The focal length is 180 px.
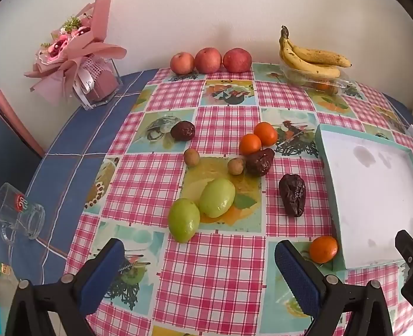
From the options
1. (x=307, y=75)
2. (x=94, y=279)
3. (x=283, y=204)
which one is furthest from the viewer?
(x=307, y=75)

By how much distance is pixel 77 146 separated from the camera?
36.6 centimetres

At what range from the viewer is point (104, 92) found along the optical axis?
1.451ft

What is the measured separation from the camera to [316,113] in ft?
1.027

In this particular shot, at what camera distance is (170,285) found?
179 millimetres

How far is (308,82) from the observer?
0.356 metres

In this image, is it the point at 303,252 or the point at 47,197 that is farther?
the point at 47,197

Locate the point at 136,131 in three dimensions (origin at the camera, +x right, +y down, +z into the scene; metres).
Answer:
(-0.144, -0.078, 0.350)

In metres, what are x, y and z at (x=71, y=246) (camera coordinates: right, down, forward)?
(-0.223, 0.124, 0.217)

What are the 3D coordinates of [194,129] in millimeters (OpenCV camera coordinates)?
(-21, -63, 296)

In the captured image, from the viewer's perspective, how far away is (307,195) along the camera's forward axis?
0.226 meters

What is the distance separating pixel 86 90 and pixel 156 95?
0.589 ft

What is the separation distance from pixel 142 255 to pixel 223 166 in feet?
0.562

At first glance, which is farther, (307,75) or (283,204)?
(307,75)

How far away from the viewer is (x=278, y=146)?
0.282 meters

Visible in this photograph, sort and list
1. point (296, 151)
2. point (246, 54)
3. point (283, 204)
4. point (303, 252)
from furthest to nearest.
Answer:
point (246, 54), point (296, 151), point (283, 204), point (303, 252)

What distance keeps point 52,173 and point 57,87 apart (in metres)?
0.226

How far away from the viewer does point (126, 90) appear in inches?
18.73

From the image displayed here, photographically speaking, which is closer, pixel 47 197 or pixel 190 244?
pixel 190 244

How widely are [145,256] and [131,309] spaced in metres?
0.076

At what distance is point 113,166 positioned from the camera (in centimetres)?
30.2

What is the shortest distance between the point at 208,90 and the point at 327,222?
349 millimetres

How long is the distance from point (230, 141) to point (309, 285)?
258mm
